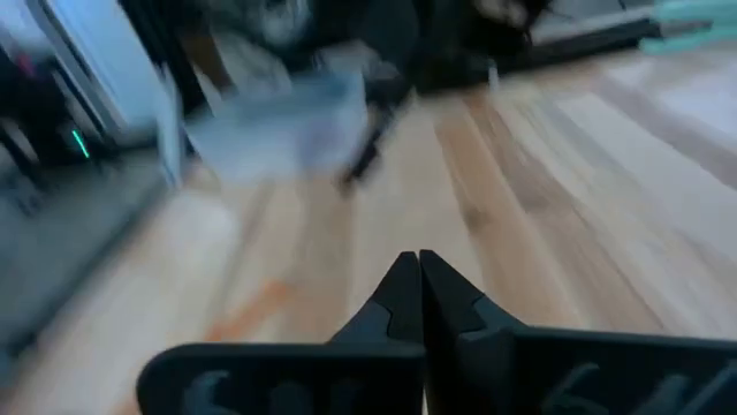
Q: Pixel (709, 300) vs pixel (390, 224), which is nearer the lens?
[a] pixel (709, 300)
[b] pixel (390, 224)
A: a
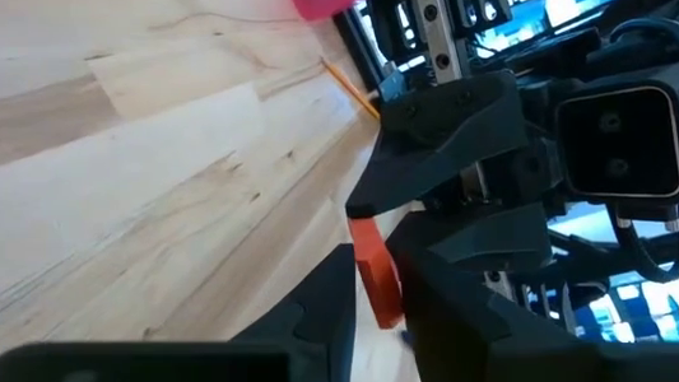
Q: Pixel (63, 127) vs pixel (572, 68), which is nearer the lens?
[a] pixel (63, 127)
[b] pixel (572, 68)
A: a
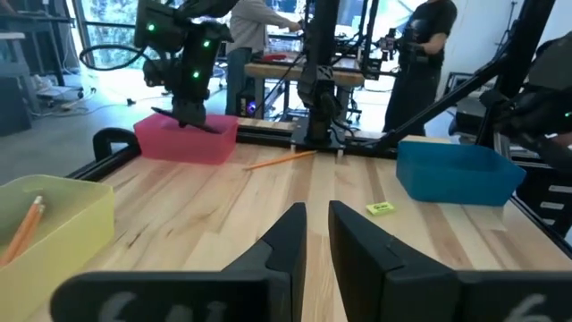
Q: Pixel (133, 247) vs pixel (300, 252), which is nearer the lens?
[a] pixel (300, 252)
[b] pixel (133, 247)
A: a
